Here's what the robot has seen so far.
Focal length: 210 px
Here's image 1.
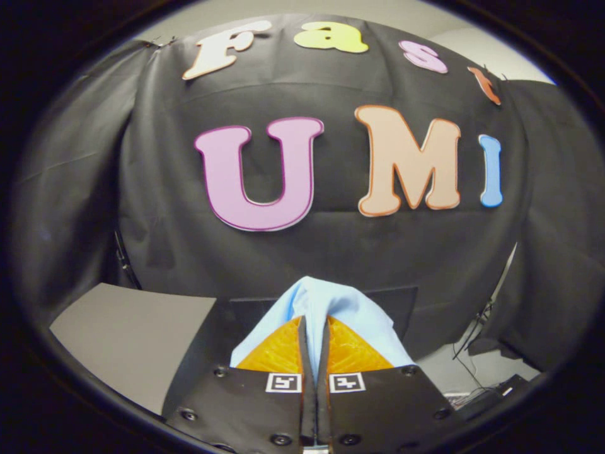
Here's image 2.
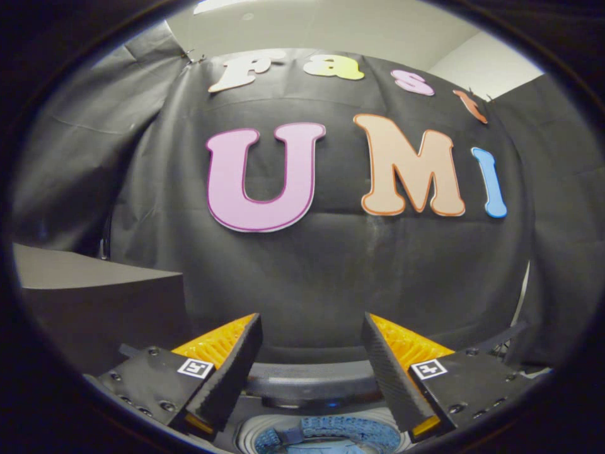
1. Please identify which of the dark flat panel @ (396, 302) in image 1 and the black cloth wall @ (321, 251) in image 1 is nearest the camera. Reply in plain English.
The dark flat panel is nearer the lens.
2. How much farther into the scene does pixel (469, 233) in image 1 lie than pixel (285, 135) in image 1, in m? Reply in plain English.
It's 0.070 m deeper.
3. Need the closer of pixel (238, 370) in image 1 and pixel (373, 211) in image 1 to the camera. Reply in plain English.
The nearer one is pixel (238, 370) in image 1.
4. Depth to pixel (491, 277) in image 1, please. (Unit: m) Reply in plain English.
About 0.542 m.
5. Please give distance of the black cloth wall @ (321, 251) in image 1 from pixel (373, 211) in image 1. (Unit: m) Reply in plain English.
I get 0.166 m.
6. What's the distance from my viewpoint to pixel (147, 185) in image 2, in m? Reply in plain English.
Roughly 0.444 m.
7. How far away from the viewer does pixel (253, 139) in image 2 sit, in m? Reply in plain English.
The depth is 0.470 m.
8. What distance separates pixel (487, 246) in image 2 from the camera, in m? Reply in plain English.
I'd estimate 0.429 m.
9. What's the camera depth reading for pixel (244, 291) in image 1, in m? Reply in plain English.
It's about 0.529 m away.
